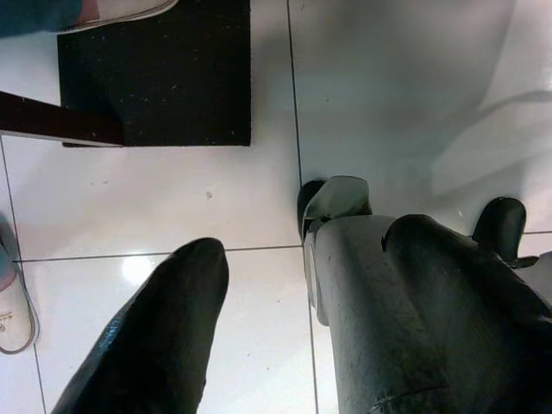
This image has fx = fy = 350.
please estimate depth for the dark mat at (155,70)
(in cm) 54.6 centimeters
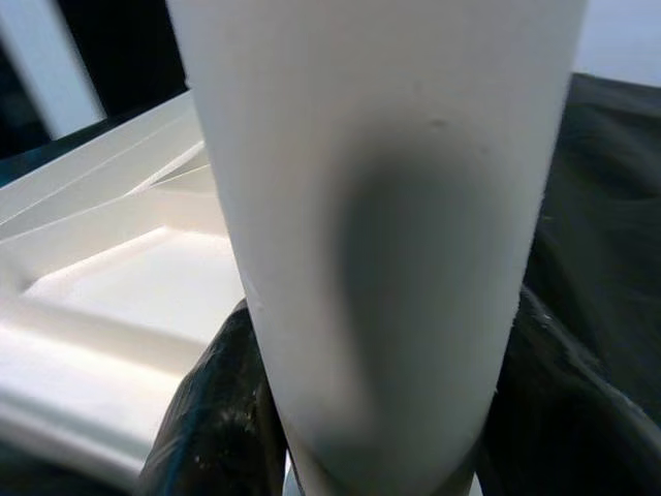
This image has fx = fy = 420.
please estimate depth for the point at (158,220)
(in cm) 29.9 centimeters
